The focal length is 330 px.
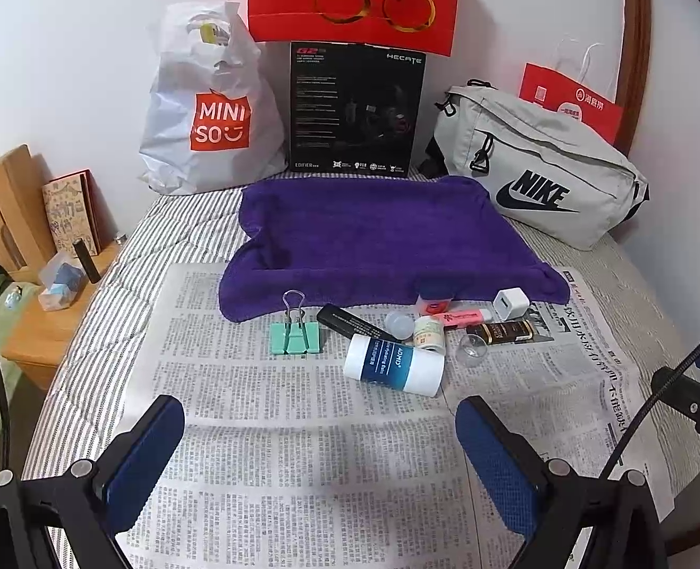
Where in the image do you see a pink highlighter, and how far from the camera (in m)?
(463, 317), 0.308 m

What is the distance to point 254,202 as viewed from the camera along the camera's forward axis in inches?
14.64

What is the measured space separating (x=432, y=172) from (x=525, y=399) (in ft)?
1.49

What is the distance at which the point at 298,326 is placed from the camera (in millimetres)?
275

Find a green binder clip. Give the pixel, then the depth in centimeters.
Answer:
(297, 337), 27.3 centimeters

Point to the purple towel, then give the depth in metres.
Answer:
(368, 234), 0.405 metres

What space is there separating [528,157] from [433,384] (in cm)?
40.8

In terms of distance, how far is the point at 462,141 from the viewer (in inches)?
18.57

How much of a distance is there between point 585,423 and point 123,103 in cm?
88.6

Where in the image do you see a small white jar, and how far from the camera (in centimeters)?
[429, 333], 26.7 centimeters

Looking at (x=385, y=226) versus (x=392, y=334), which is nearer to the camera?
(x=392, y=334)

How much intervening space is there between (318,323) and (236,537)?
19.9cm

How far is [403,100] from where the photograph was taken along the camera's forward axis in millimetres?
463

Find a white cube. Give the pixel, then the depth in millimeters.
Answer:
(511, 304), 311 millimeters

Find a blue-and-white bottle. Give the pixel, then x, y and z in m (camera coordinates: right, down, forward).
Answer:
(395, 364), at (0.034, 0.059, 0.236)

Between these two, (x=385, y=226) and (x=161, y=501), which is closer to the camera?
(x=161, y=501)

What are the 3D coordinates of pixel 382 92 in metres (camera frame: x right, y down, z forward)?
(0.058, -0.306, 0.452)

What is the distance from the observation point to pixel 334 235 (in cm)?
39.7

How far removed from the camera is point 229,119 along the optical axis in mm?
384

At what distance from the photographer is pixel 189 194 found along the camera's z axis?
1.532 ft

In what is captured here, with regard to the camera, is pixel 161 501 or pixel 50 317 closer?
pixel 161 501

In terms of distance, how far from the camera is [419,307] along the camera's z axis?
0.31 m

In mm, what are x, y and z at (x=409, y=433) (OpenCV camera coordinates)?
(47, 111, 223)
